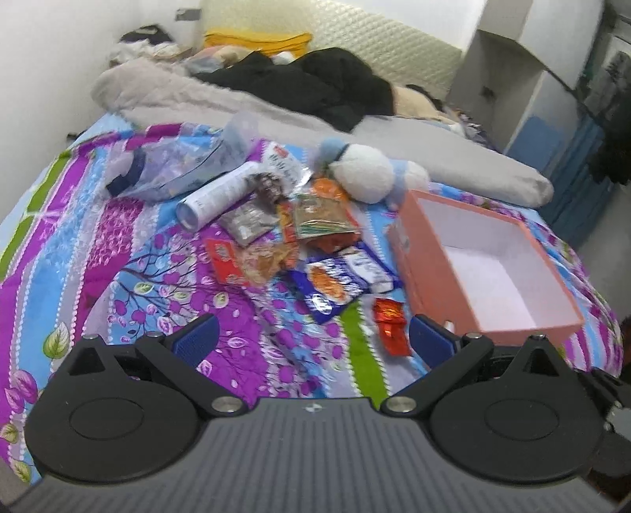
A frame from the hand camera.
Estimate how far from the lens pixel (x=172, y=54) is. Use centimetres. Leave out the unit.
130.4

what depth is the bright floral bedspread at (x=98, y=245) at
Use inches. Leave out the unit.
14.7

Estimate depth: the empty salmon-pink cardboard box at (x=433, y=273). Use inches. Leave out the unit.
16.5

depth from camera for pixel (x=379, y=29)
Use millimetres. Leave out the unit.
1543

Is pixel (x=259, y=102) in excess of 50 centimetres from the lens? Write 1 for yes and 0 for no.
1

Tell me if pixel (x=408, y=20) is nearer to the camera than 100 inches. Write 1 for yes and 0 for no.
1

